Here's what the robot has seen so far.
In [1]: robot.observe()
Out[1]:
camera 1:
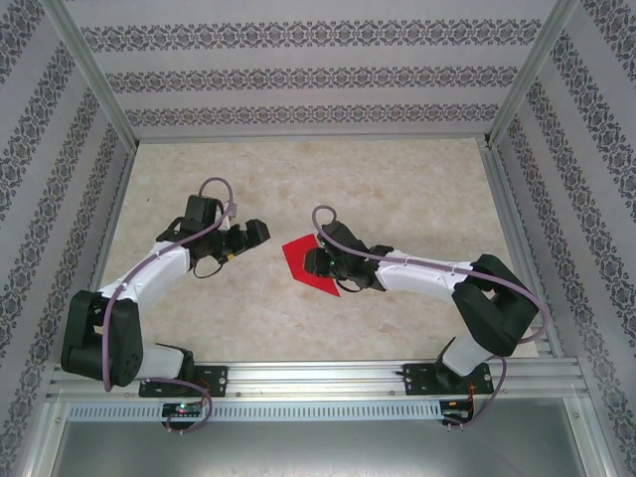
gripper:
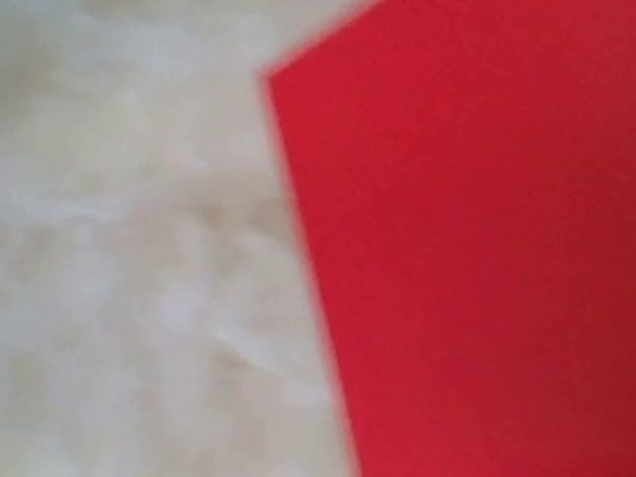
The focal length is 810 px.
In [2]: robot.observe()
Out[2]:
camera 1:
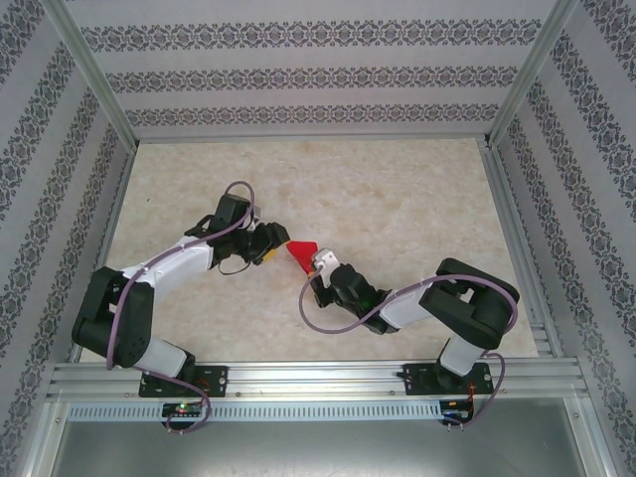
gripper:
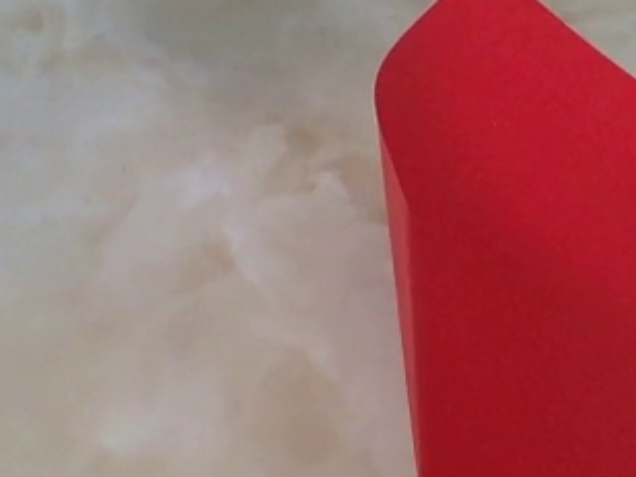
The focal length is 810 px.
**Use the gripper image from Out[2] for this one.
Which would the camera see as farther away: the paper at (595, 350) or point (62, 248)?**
point (62, 248)

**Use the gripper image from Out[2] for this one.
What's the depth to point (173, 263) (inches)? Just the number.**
6.8

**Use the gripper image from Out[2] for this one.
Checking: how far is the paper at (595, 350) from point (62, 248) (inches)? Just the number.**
4.5

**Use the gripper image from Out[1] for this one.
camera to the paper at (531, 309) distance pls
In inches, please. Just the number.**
5.3

